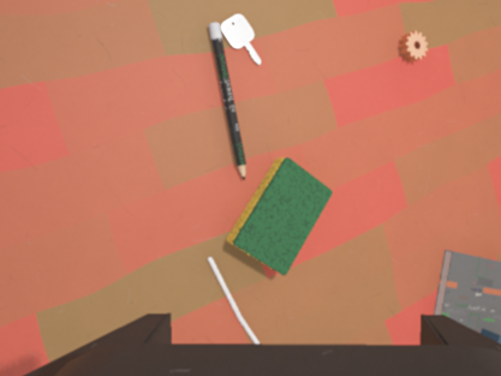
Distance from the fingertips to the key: 330 mm.
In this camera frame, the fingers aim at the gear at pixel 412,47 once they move up.
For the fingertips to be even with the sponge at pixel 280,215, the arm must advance 265 mm.
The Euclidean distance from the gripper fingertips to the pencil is 293 mm.
